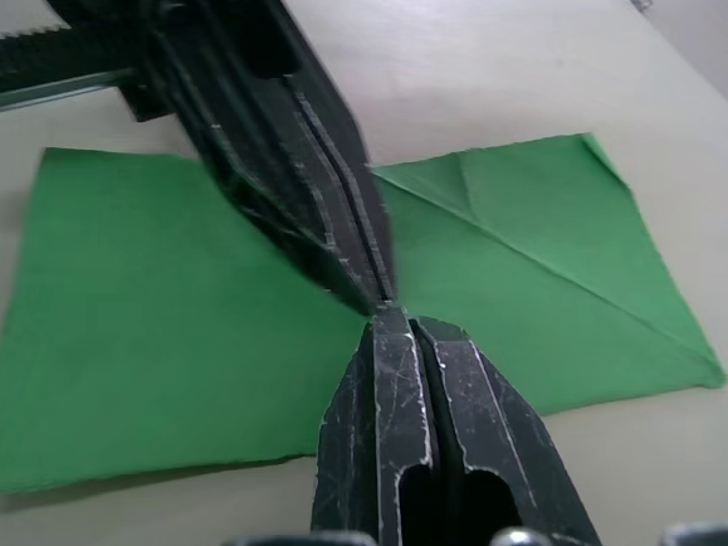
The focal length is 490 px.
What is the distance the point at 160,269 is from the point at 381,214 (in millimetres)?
52

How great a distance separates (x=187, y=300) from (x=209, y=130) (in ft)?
0.121

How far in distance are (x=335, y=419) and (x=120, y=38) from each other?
100 millimetres

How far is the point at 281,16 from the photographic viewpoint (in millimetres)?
105

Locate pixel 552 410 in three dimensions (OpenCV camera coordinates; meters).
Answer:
(0.040, 0.029, 0.103)

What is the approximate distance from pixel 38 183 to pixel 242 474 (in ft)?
0.290

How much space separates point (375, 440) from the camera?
0.203ft

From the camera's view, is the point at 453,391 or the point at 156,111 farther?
the point at 156,111

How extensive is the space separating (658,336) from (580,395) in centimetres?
2.9

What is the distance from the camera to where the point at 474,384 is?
0.071 meters

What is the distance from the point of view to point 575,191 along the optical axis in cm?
14.3

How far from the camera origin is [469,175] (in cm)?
14.0

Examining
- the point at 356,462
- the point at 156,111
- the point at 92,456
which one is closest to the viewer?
the point at 356,462

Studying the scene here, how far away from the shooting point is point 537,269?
0.123 meters

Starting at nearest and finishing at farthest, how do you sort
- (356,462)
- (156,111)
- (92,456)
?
1. (356,462)
2. (92,456)
3. (156,111)

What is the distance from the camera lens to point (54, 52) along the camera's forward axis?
0.111 m

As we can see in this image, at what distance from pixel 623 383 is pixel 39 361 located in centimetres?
12.4

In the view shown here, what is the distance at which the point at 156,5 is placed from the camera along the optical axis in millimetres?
101

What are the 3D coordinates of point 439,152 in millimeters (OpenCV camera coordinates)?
(22, -36, 145)

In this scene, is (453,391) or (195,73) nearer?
(453,391)

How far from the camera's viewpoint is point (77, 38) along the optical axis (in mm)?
112

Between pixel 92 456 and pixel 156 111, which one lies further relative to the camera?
pixel 156 111

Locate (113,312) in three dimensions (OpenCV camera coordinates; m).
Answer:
(-0.053, 0.008, 0.106)
